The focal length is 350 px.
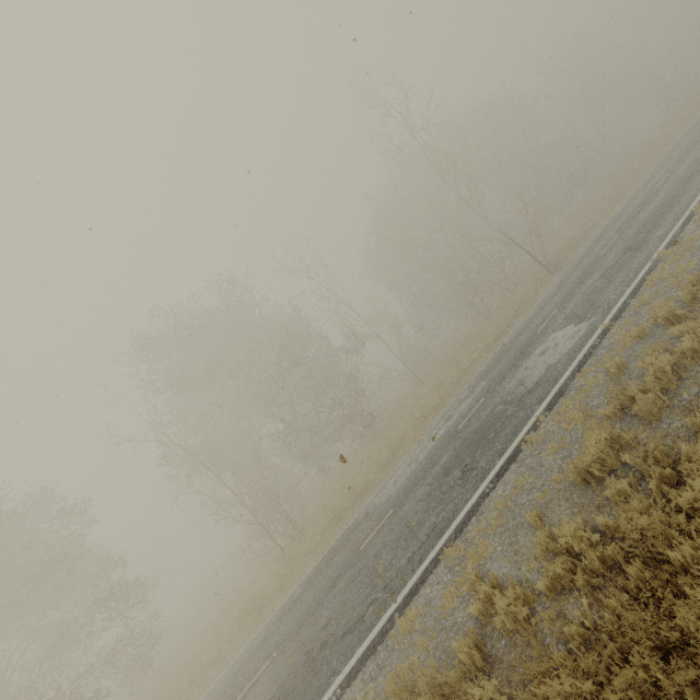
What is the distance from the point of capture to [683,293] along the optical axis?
743 centimetres

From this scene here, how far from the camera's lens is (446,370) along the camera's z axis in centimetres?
2316

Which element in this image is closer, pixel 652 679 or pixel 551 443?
pixel 652 679

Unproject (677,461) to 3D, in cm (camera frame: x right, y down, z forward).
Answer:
(460, 156, 491)

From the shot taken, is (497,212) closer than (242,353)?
No

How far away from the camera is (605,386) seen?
7590 millimetres

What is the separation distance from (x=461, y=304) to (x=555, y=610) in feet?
75.1

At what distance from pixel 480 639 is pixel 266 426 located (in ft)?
90.8

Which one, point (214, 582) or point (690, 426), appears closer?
point (690, 426)

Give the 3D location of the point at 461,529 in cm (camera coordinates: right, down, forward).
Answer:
(241, 390, 759)

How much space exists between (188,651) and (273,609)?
31.7ft

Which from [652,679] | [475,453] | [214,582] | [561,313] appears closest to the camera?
[652,679]

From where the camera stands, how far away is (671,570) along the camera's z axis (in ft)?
11.5

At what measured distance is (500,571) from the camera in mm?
5852

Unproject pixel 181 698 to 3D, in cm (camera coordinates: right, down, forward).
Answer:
(-677, 1396, 1402)

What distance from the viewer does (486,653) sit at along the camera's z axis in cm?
488

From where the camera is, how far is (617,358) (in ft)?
24.4

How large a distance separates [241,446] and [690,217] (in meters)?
24.8

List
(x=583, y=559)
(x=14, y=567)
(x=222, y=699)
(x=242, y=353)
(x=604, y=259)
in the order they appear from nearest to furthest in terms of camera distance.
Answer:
(x=583, y=559)
(x=222, y=699)
(x=604, y=259)
(x=14, y=567)
(x=242, y=353)

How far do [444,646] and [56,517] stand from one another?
73.6ft

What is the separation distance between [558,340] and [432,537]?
7.33m

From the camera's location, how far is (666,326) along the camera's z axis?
7.51 m

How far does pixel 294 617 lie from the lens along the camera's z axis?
10.7 m
